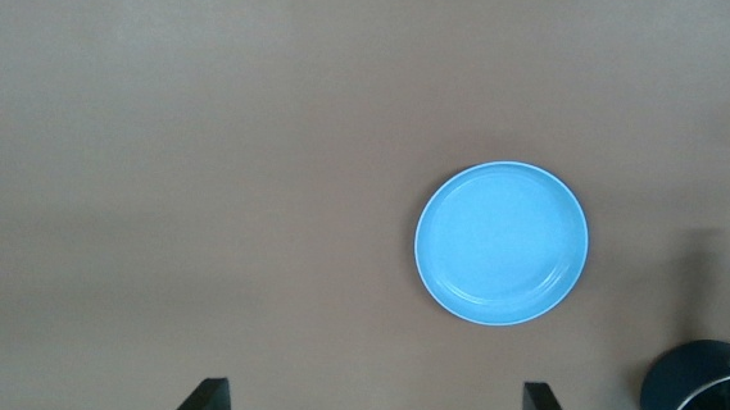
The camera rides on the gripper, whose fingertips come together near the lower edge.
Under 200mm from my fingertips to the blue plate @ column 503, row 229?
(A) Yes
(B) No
(B)

